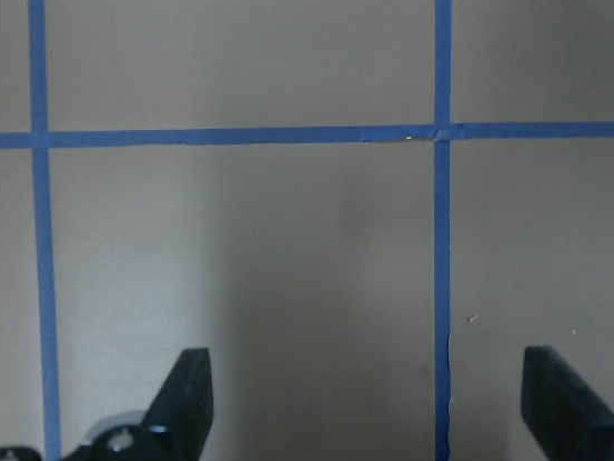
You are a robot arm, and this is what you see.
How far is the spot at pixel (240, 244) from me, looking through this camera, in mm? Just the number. 324
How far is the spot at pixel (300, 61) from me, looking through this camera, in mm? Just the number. 322
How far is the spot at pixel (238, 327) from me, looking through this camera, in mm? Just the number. 325
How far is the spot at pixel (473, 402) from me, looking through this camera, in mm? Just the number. 325
